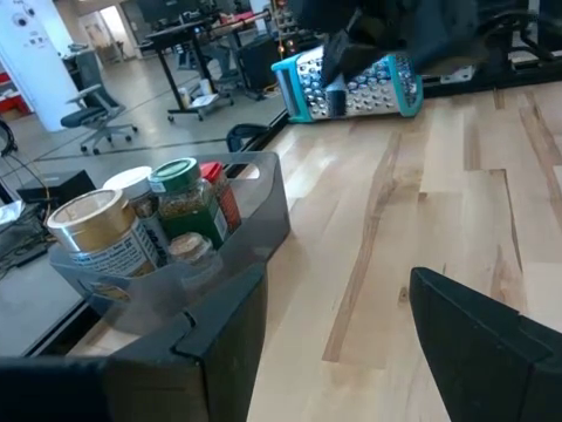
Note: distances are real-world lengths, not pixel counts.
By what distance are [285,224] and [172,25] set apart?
3957mm

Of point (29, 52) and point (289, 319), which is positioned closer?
point (289, 319)

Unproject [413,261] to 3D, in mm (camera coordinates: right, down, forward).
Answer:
(114, 44, 317)

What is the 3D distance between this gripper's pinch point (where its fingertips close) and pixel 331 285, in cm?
21.9

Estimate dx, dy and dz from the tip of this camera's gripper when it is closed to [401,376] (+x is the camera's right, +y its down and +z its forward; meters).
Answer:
(0.059, 0.084, 0.125)

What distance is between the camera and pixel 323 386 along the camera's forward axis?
243 millimetres

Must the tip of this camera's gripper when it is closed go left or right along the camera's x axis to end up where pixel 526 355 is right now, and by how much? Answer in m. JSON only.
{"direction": "right", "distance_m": 0.022}

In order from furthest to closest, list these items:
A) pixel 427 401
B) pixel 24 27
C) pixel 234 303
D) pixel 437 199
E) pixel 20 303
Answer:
pixel 24 27, pixel 20 303, pixel 437 199, pixel 427 401, pixel 234 303

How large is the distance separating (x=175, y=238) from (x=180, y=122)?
4.341m

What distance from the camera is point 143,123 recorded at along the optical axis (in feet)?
15.931

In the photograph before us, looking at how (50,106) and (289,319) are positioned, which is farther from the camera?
(50,106)

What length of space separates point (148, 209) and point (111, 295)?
0.079m

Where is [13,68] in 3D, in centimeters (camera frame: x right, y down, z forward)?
(-327.5, -174.6, 485.3)

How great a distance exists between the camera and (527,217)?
0.323m

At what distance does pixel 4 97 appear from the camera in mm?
5676

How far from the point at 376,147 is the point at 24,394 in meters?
0.532

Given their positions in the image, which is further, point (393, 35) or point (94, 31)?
point (94, 31)

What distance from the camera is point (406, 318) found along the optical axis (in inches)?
10.64

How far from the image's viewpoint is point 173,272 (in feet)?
0.906

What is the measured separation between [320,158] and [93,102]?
4.544 m

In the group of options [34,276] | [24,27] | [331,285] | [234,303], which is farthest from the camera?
[24,27]

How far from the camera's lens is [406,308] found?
27.8 cm

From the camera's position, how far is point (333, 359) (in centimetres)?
25.9

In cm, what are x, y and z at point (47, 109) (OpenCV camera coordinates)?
(-302.7, -131.6, 511.0)

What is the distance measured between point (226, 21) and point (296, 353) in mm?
4863

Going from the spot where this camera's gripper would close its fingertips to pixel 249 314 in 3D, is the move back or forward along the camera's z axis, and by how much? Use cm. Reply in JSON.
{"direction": "back", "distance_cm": 2.4}

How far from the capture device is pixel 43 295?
2.119 metres
